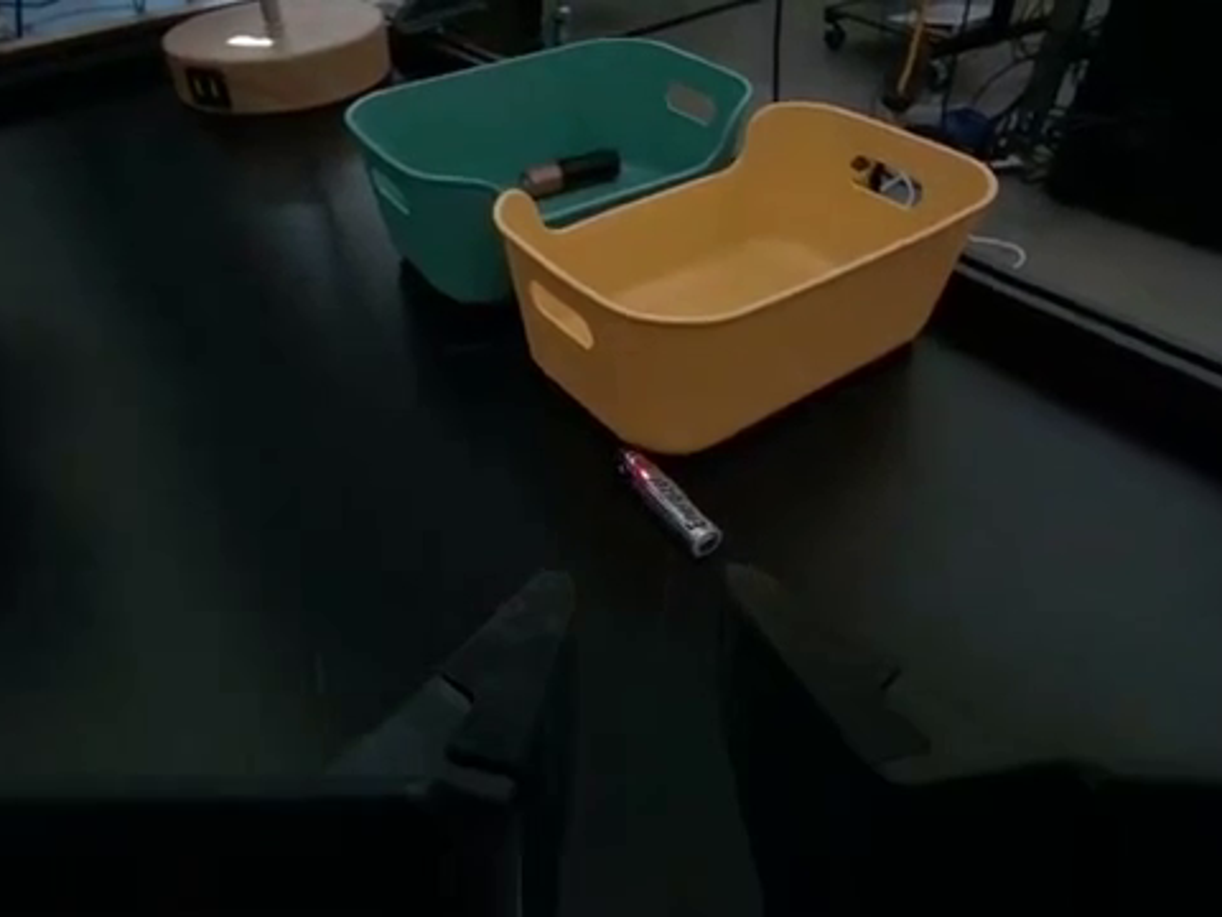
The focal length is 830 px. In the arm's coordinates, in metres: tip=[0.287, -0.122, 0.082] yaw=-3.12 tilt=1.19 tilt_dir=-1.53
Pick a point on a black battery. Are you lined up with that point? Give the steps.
Black battery: pixel (571, 174)
Spot straight below the gripper: (628, 883)
Error right in the picture ≈ -0.006 m
Error up in the picture ≈ 0.324 m
Picture right, in the arm's axes = (cos(yaw), sin(yaw)) = (cos(-3.12), sin(-3.12)) = (-1.000, -0.022)
Picture up, in the arm's axes = (-sin(yaw), cos(yaw)) = (0.022, -1.000)
Move = error right × picture right + error up × picture up = -0.006 × (-1.000, -0.022) + 0.324 × (0.022, -1.000) = (0.013, -0.324) m
Target = tip + move = (0.287, -0.122) + (0.013, -0.324) = (0.300, -0.446) m
Length of the move = √(0.013² + (-0.324)²) = 0.324 m
Lined up (within 0.02 m)? 0.324 ≥ 0.02, so no
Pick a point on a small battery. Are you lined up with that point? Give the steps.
Small battery: pixel (668, 503)
Spot straight below the gripper: (628, 883)
Error right in the picture ≈ 0.018 m
Error up in the picture ≈ 0.102 m
Picture right, in the arm's axes = (cos(yaw), sin(yaw)) = (cos(-3.12), sin(-3.12)) = (-1.000, -0.022)
Picture up, in the arm's axes = (-sin(yaw), cos(yaw)) = (0.022, -1.000)
Move = error right × picture right + error up × picture up = 0.018 × (-1.000, -0.022) + 0.102 × (0.022, -1.000) = (-0.016, -0.102) m
Target = tip + move = (0.287, -0.122) + (-0.016, -0.102) = (0.271, -0.224) m
Length of the move = √((-0.016)² + (-0.102)²) = 0.103 m
Lined up (within 0.02 m)? 0.103 ≥ 0.02, so no
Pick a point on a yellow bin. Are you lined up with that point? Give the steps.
Yellow bin: pixel (737, 268)
Spot straight below the gripper: (628, 883)
Error right in the picture ≈ 0.060 m
Error up in the picture ≈ 0.238 m
Picture right, in the arm's axes = (cos(yaw), sin(yaw)) = (cos(-3.12), sin(-3.12)) = (-1.000, -0.022)
Picture up, in the arm's axes = (-sin(yaw), cos(yaw)) = (0.022, -1.000)
Move = error right × picture right + error up × picture up = 0.060 × (-1.000, -0.022) + 0.238 × (0.022, -1.000) = (-0.055, -0.239) m
Target = tip + move = (0.287, -0.122) + (-0.055, -0.239) = (0.232, -0.361) m
Length of the move = √((-0.055)² + (-0.239)²) = 0.245 m
Lined up (within 0.02 m)? 0.245 ≥ 0.02, so no
